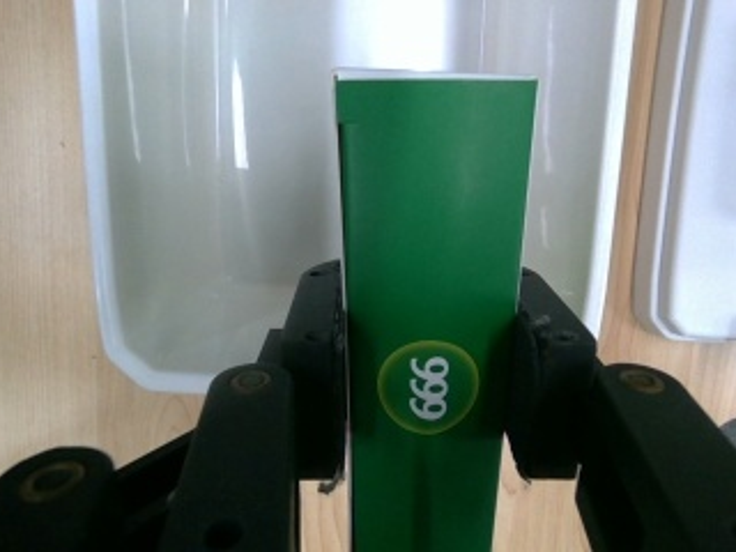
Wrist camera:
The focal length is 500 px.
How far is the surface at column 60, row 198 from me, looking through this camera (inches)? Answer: 11.1 in
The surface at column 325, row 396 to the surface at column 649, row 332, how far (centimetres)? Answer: 30.9 cm
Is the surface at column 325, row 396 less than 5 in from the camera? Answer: yes
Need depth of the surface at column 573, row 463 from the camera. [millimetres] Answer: 77 mm
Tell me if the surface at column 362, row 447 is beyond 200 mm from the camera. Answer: no
